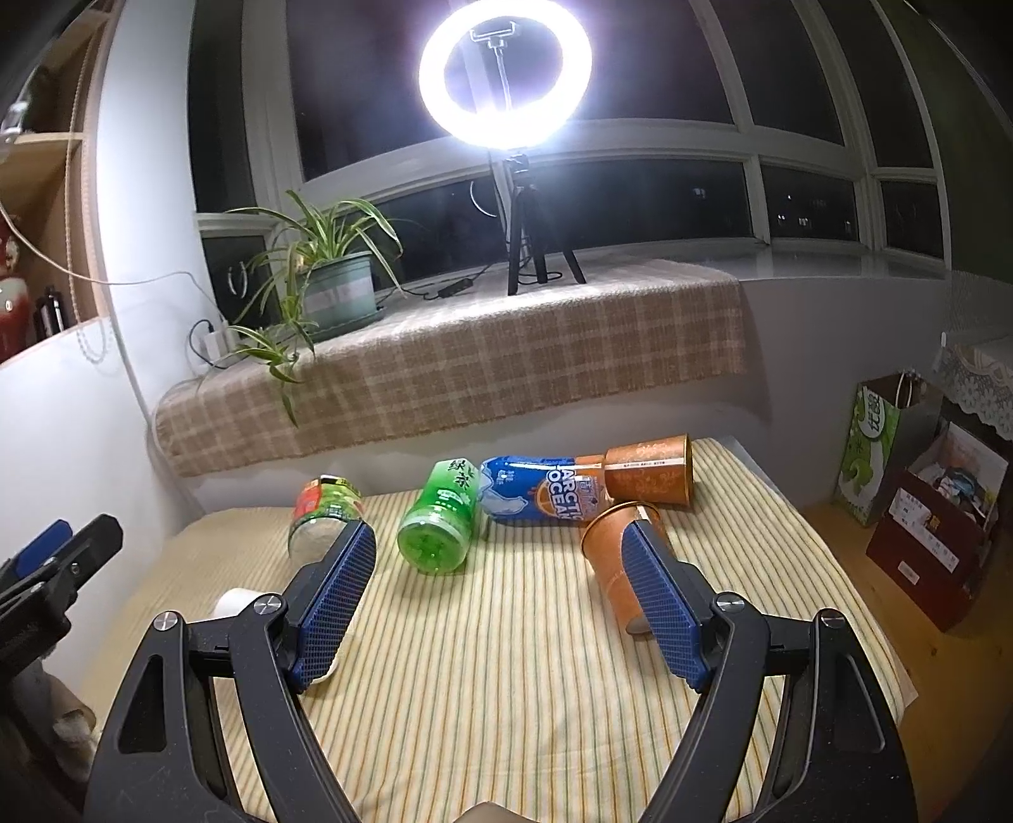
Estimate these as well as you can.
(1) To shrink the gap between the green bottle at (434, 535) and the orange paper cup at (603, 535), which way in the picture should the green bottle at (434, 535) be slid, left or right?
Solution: right
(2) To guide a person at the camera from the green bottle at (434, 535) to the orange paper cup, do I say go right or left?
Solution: right
